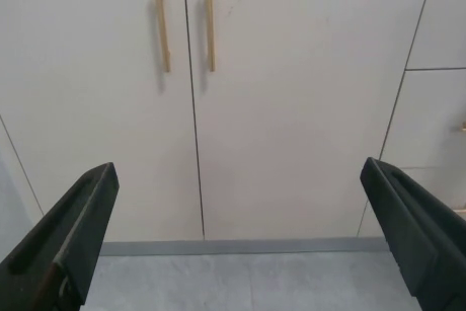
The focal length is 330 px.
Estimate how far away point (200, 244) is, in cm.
98.3
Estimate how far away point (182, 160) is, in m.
0.76
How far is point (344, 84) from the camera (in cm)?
65.8
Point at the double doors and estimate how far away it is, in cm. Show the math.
Pixel: (187, 102)
Edge pixels: (2, 120), (389, 120)
Apparent size = 389 − 2 = 387 px
True size ≈ 81.5 cm
Distance from the camera = focal length × true size / apparent size = 330 × 81.5 / 387 = 69.5 cm
